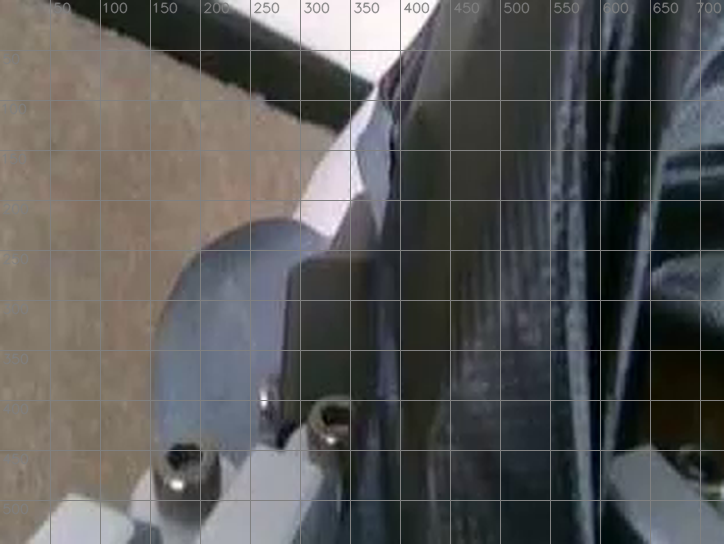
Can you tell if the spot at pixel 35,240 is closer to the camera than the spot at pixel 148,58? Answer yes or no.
Yes
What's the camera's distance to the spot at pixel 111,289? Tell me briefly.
The camera is 0.452 metres from the spot at pixel 111,289.
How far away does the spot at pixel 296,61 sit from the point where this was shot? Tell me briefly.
0.544 metres or so.
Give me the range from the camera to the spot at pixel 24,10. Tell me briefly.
Somewhere near 0.455 metres.
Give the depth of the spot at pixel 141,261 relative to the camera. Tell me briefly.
The camera is 0.470 metres from the spot at pixel 141,261.
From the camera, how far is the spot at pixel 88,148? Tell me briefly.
That's 0.464 metres.
